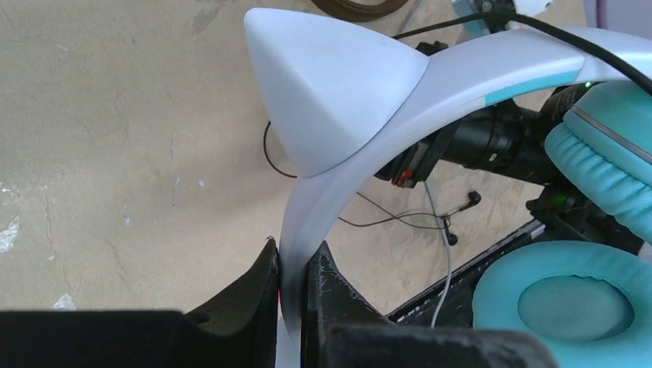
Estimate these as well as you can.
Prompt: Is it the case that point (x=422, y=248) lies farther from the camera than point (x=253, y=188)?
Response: yes

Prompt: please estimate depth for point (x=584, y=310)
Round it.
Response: roughly 17 cm

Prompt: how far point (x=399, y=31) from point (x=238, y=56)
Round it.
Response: roughly 19 cm

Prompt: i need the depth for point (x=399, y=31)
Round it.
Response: roughly 44 cm

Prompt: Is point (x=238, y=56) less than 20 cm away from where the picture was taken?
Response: no

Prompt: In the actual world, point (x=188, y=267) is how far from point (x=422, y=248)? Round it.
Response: roughly 28 cm

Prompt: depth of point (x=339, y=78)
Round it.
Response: roughly 9 cm

